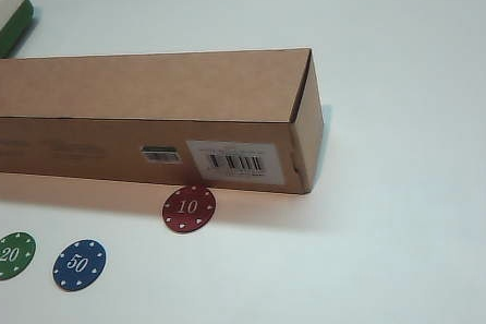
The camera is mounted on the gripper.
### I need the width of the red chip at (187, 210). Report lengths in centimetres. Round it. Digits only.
4

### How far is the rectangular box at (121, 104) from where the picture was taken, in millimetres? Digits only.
328

